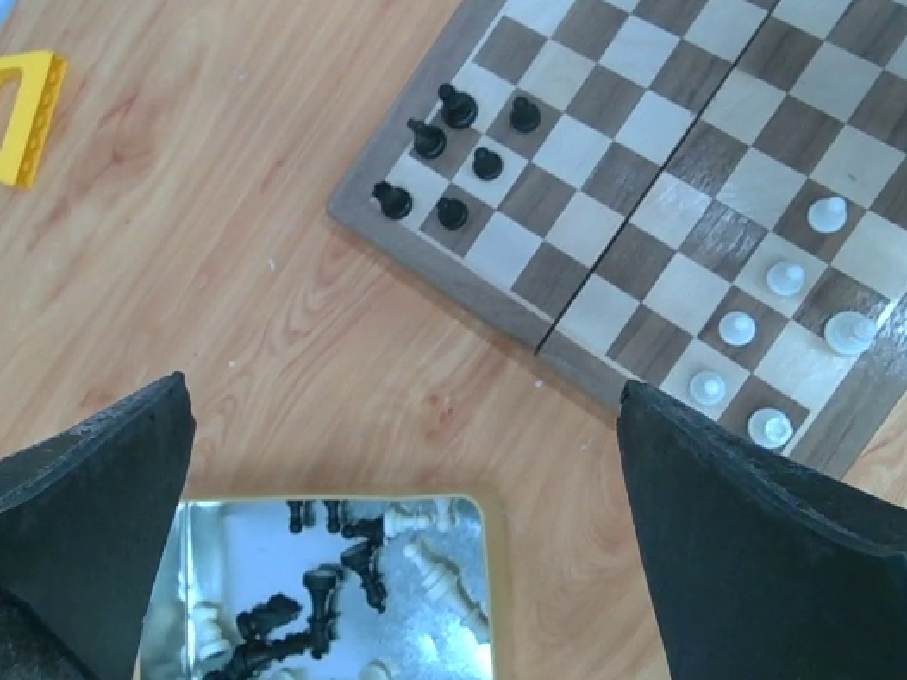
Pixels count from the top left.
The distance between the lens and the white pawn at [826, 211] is 33.9cm.
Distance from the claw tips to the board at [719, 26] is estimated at 31.2cm.
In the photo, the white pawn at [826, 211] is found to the right of the gripper.
